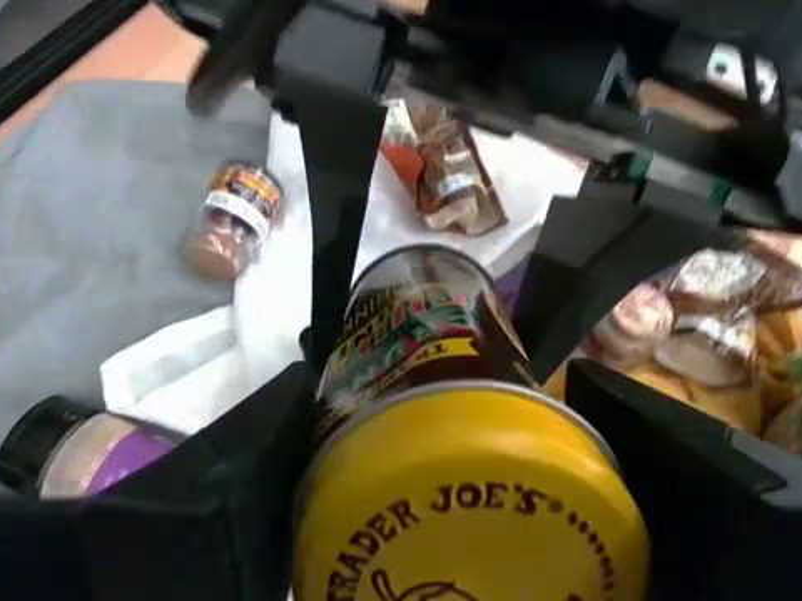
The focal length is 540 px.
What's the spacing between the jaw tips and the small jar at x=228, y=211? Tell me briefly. The gap between the jaw tips and the small jar at x=228, y=211 is about 21.1 cm.
